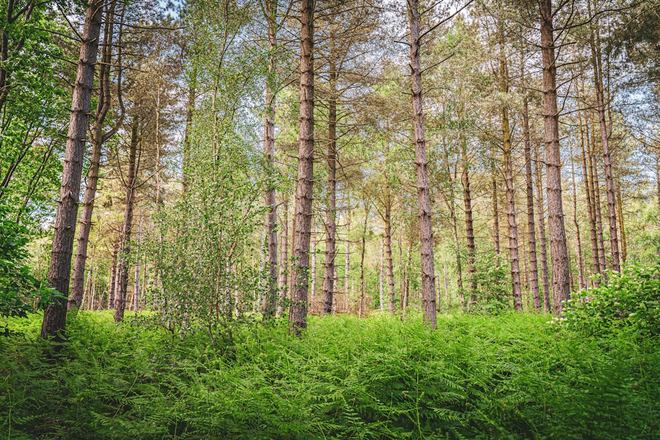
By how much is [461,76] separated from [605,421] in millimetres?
13541

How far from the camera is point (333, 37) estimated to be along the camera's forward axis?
9.55m

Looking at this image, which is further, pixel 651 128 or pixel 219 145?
pixel 651 128

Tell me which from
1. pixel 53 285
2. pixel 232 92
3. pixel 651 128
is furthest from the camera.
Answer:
pixel 651 128

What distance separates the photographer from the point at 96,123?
10.2m

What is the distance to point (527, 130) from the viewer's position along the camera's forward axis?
46.4ft

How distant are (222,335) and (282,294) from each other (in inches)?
455

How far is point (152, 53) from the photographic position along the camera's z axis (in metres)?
11.4

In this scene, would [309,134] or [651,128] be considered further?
[651,128]

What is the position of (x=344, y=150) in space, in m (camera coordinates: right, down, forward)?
(0.64, -3.11, 15.09)

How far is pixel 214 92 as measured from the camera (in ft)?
24.5

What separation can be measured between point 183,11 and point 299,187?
5.96 m

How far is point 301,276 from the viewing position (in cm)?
712

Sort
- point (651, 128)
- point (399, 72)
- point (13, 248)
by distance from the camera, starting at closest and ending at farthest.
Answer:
point (13, 248) → point (399, 72) → point (651, 128)

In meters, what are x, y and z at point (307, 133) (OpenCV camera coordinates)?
(-0.51, -2.00, 7.80)

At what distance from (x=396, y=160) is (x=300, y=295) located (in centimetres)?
728

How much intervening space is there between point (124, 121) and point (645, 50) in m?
18.9

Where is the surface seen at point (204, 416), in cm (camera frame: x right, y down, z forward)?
(-144, 225, 386)

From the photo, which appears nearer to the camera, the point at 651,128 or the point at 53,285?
the point at 53,285

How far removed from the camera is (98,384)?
452cm

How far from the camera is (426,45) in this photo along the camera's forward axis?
1113cm

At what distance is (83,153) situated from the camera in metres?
6.85

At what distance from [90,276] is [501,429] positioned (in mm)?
31581
